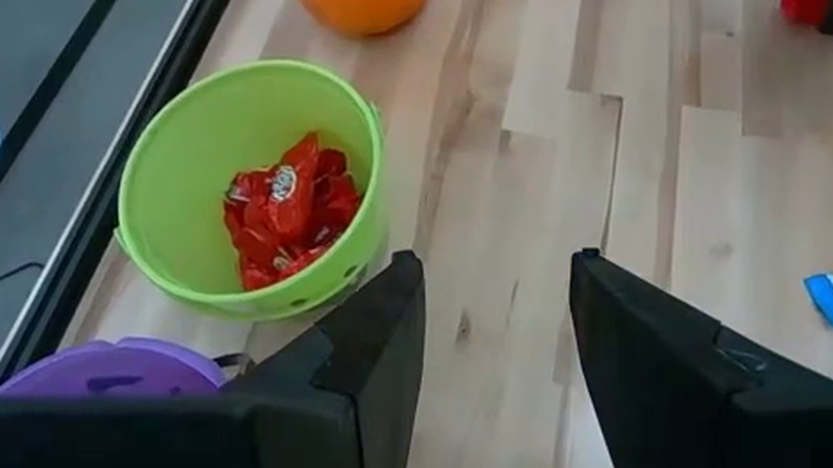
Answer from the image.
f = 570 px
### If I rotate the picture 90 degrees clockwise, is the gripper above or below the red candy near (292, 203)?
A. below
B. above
A. below

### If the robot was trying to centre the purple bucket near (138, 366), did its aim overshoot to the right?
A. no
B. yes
B. yes

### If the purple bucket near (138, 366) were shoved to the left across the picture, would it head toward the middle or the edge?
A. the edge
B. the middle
A. the edge

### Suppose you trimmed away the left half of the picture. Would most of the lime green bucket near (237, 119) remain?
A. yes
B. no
B. no

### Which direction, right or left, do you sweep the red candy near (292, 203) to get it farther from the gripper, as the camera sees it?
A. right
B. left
B. left

